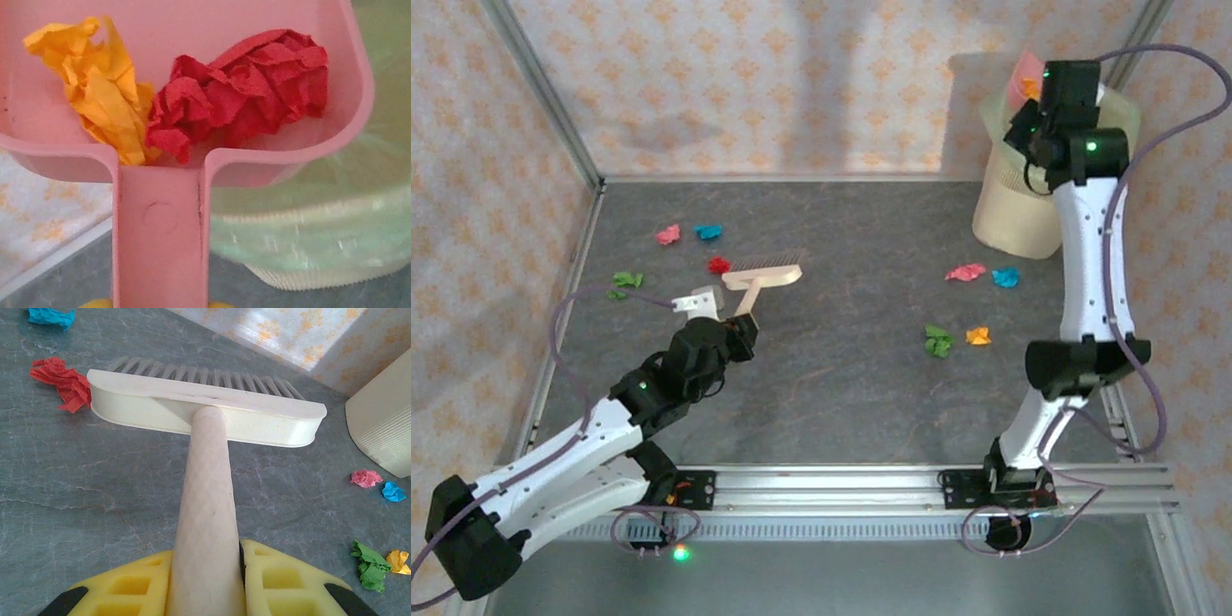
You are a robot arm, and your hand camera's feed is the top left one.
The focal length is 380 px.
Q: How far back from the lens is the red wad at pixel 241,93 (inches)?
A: 5 inches.
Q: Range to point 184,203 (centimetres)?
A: 10 centimetres.
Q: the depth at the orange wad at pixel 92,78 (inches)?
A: 5 inches.
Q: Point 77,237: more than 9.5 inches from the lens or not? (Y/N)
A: Y.
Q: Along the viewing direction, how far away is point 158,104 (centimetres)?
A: 12 centimetres.
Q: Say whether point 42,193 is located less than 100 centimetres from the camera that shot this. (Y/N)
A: Y.
